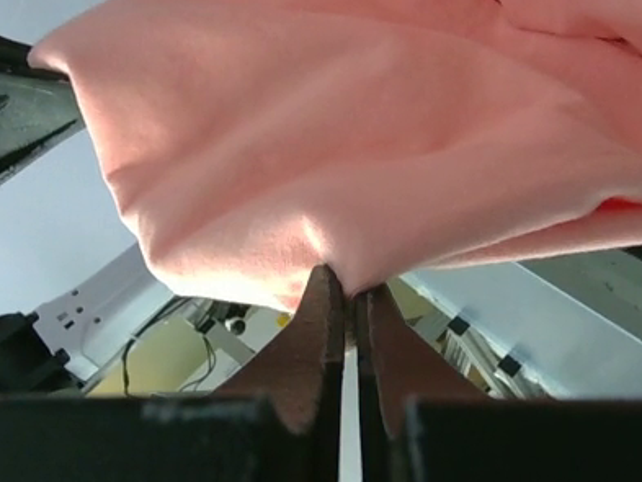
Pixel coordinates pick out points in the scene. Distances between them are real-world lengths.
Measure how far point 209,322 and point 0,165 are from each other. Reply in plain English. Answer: Estimated: 84.5 cm.
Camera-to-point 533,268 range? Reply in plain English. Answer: 54.3 cm from the camera.
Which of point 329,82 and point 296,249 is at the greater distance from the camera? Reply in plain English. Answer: The farther one is point 329,82.
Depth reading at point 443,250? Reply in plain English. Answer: It's roughly 14.3 cm from the lens.
